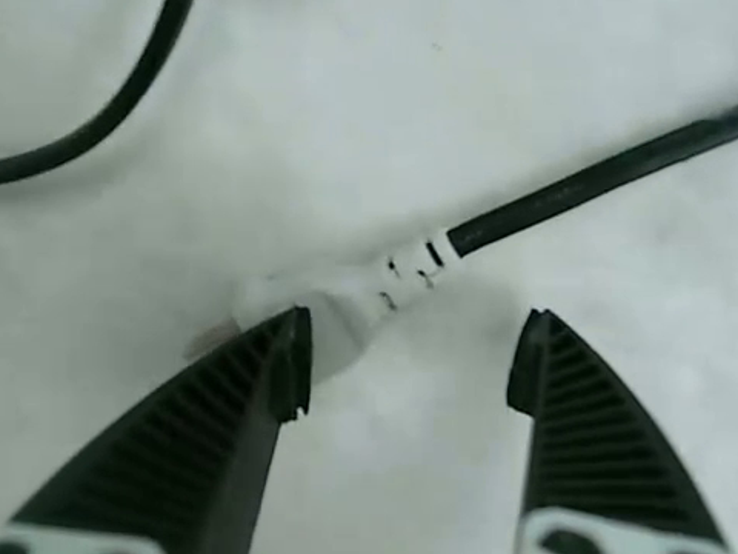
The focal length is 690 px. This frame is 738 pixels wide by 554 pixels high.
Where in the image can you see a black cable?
[643,154]

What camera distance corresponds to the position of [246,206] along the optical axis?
138 millimetres

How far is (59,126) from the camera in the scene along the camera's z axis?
0.440 feet

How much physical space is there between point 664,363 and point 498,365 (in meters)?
0.03

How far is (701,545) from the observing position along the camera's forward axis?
79 millimetres

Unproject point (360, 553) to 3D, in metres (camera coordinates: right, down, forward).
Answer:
(-0.002, 0.065, 0.168)

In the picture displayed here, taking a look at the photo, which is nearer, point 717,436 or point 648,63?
point 648,63

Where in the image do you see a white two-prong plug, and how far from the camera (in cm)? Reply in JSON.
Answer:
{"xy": [332, 307], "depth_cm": 14.4}

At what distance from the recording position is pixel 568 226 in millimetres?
136

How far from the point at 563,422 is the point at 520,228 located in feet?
0.15

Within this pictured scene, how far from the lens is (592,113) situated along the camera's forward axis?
129mm

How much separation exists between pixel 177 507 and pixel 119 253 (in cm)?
7.1

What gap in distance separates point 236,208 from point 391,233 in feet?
0.10

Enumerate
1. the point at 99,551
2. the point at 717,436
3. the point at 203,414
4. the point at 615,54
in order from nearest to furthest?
the point at 99,551 < the point at 203,414 < the point at 615,54 < the point at 717,436

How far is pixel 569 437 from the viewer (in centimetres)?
9.7

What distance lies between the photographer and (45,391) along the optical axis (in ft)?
0.51

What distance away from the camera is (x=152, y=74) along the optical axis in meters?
0.12

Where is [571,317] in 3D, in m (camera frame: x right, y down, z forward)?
(0.041, 0.008, 0.143)

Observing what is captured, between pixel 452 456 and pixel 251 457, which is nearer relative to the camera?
pixel 251 457
